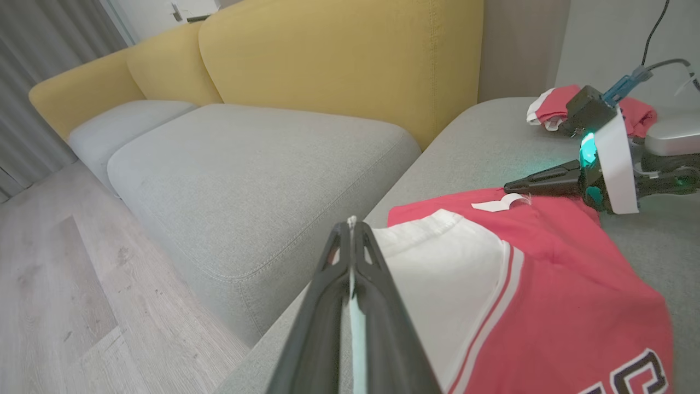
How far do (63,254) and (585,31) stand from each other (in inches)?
88.12

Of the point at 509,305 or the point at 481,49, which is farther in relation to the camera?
the point at 481,49

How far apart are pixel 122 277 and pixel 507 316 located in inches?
49.48

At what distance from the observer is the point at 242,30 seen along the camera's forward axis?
909 millimetres

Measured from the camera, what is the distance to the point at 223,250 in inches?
17.35

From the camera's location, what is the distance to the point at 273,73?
925mm

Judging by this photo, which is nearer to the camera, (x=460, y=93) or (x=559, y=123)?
(x=559, y=123)

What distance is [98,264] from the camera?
3.485ft

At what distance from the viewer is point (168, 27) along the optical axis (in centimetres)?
173.1

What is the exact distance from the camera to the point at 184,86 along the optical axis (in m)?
1.40

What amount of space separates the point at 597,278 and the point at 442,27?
0.58 m

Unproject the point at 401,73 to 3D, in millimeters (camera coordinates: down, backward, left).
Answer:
(-327, -642, -123)

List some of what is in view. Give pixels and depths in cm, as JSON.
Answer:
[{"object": "yellow backrest", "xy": [328, 59], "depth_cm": 74.2}]

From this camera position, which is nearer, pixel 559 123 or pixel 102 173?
pixel 559 123

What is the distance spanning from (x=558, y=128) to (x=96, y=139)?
69.75 inches

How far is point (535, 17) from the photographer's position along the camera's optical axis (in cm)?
65.5

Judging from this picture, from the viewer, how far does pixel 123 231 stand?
1211mm

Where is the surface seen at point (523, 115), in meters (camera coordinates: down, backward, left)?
(-0.176, -0.496, -0.327)
